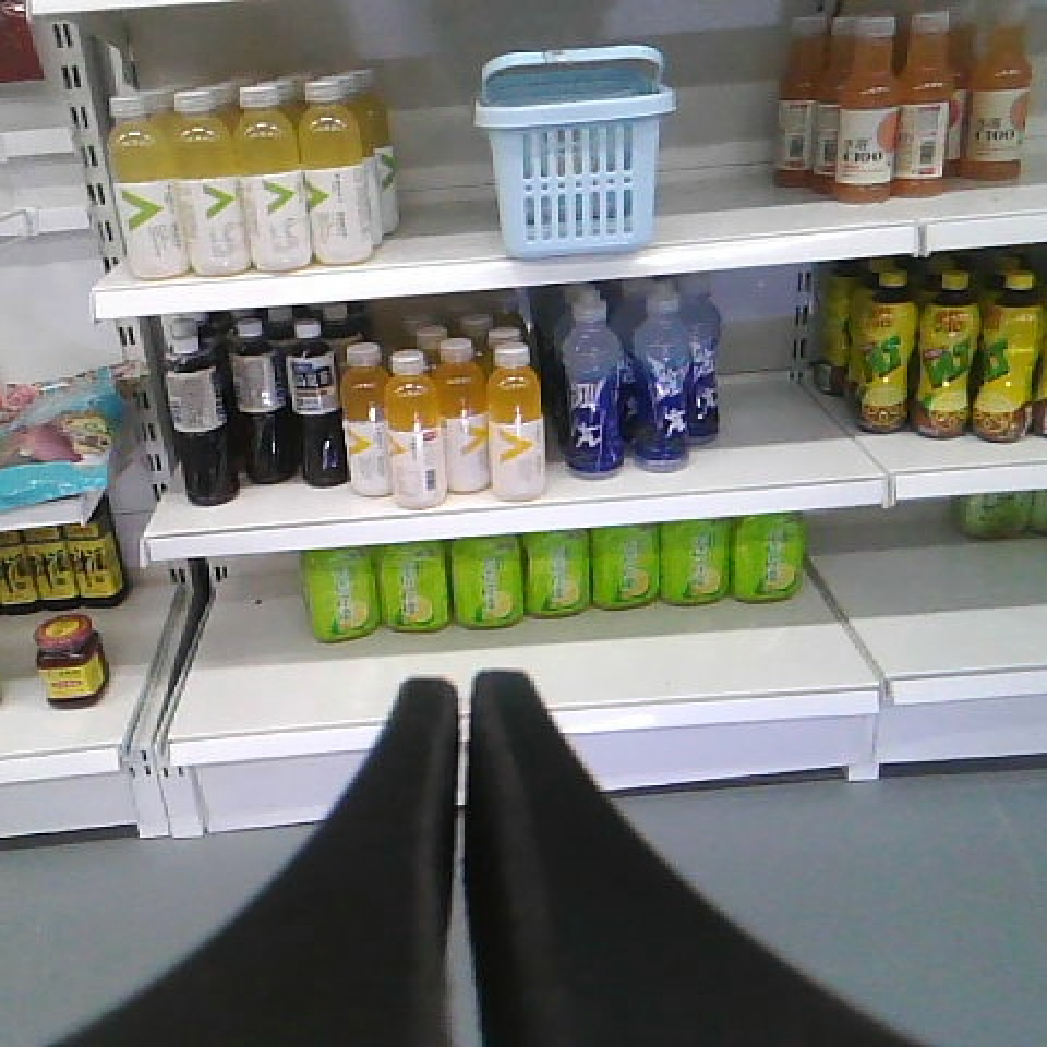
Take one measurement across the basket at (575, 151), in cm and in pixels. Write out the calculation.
Physical size ≈ 16.7 cm
Edge pixels: (491, 157), (659, 147)
Size in the image = √((659 - 491)² + (157 - 147)²) = 168 px
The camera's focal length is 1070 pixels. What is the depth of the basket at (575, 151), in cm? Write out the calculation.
Distance from the camera = focal length × physical size / size in the image = 1070 × 16.7 / 168 = 106.4 cm
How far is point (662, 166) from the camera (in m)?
1.459
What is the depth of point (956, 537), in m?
1.620
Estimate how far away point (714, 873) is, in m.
1.259
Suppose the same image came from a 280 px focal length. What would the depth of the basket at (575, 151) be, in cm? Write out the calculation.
Distance from the camera = focal length × physical size / size in the image = 280 × 16.7 / 168 = 27.8 cm
